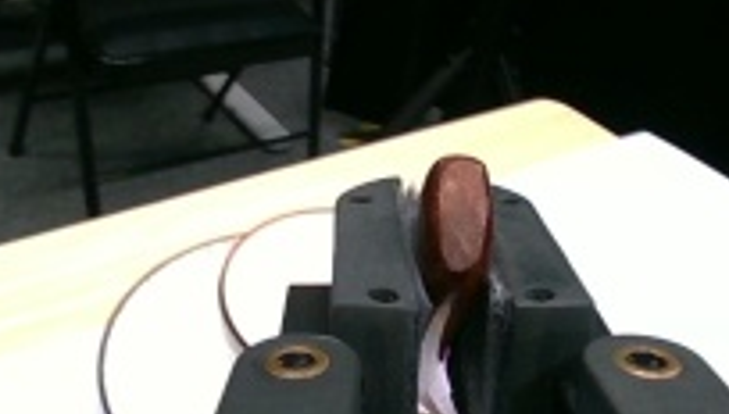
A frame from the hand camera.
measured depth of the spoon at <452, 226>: 0.095 m
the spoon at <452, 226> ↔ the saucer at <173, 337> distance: 0.289 m
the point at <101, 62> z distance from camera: 1.109 m
